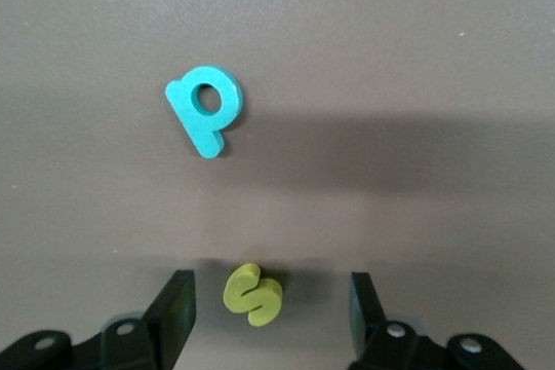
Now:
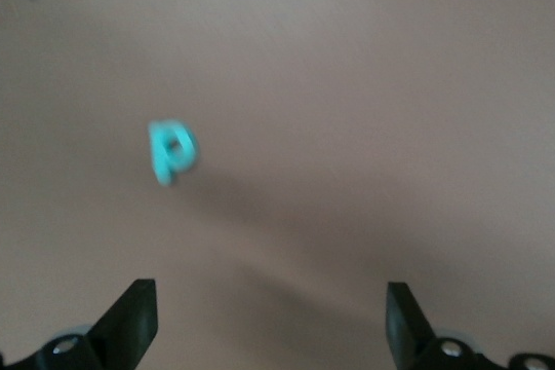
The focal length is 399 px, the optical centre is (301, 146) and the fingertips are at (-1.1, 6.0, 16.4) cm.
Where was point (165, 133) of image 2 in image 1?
[192, 88]
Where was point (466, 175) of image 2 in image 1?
out of view
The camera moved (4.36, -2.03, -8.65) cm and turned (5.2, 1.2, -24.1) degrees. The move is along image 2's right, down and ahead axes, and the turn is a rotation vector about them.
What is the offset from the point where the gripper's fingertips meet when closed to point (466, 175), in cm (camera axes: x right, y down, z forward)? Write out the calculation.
Same point in image 1: out of view, so can't triangulate
Estimated depth ≈ 23.6 cm
Right of the camera = (x − centre x) × depth / focal length = (466 − 301) × 23.6 / 399 = 9.8 cm
Down from the camera = (y − centre y) × depth / focal length = (175 − 146) × 23.6 / 399 = 1.7 cm
Offset = (right, down, depth) − fingertips = (9.8, 1.7, 23.6) − (-1.1, 6.0, 16.4) = (10.9, -4.3, 7.2) cm
Would the fingertips close on that exact spot? no
